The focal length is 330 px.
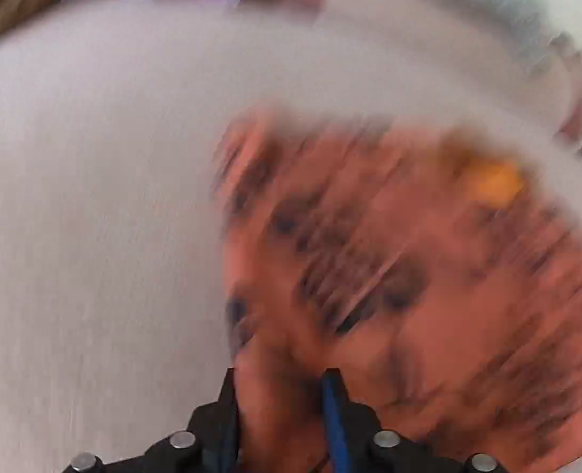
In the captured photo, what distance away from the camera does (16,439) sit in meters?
0.092

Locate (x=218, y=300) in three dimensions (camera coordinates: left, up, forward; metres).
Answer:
(0.037, -0.032, 0.160)

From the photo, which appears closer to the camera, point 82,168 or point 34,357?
point 34,357

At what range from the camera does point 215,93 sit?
0.261 m

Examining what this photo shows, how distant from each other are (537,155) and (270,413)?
1.899ft

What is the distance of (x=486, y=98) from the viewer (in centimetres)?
49.4

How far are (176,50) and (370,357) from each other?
1.122 feet

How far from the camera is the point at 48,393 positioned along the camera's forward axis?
0.110m

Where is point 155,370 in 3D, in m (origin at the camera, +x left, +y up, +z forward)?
(0.062, -0.060, 0.132)

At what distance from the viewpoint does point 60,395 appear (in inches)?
4.40

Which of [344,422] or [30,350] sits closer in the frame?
[344,422]

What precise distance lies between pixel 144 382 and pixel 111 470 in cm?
7.4

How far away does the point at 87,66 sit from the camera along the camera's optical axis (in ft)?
0.841

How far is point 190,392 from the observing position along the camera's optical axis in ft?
0.429

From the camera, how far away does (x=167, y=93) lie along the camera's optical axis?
24.8cm

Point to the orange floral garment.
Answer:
(432,291)

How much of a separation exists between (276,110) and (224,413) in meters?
0.243

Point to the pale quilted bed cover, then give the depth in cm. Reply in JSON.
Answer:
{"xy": [57, 247], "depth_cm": 15.2}
